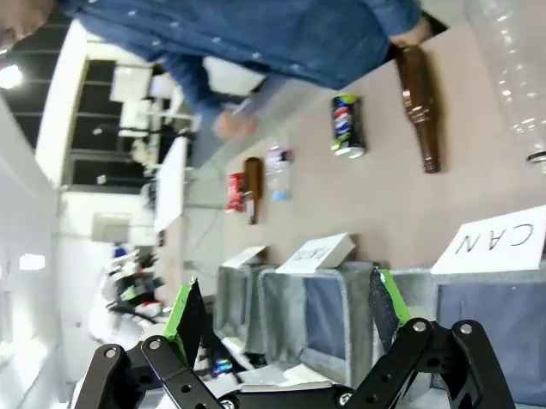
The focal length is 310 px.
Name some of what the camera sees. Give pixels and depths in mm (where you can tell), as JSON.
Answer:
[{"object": "dark Pepsi can", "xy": [346, 125], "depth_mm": 519}, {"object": "crushed red can", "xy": [236, 192], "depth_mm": 943}, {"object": "grey basket", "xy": [401, 283]}]

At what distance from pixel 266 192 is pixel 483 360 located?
2.556 feet

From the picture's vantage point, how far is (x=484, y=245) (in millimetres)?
267

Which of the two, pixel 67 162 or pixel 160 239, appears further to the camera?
pixel 67 162

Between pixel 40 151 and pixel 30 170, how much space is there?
90.2 centimetres

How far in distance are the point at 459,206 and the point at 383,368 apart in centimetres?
36.6

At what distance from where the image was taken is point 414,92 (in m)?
0.393

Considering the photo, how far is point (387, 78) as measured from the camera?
0.486 metres

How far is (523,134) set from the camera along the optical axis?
28.2 cm

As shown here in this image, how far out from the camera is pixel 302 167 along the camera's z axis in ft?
2.294

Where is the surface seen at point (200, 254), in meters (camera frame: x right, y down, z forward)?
(-0.542, 0.375, 2.278)

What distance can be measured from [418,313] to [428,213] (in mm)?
142

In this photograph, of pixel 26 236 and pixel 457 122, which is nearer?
pixel 457 122

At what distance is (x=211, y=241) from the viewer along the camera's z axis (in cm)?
232.4

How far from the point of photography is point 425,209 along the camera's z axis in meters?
0.416

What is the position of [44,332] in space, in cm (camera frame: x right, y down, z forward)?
(-309.4, 171.1, 314.1)

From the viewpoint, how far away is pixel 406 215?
1.464 ft

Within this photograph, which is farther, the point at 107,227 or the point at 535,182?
the point at 107,227
